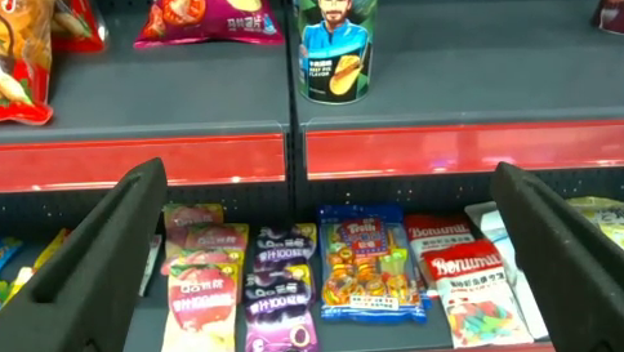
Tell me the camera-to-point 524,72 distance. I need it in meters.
0.420 m

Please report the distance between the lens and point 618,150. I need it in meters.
0.366 m

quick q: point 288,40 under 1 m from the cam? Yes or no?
yes

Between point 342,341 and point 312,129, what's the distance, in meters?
0.408 m

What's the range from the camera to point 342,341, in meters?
0.628 m

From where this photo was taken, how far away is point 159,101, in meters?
0.380 m

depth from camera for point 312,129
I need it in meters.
0.345 m

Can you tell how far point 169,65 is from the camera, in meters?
0.447 m

